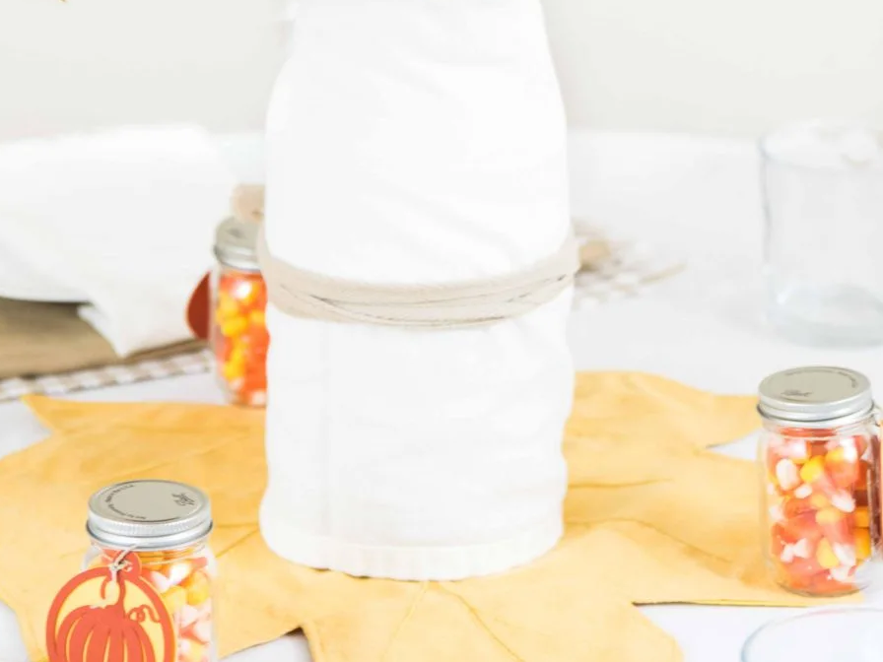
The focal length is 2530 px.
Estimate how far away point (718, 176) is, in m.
1.403
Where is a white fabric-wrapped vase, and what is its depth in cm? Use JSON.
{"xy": [416, 210], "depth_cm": 92.4}
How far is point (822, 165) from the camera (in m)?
1.240
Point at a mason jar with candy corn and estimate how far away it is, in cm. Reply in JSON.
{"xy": [239, 313], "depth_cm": 111.9}
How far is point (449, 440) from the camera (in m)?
0.935
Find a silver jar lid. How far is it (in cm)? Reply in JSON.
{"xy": [149, 514], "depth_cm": 86.5}
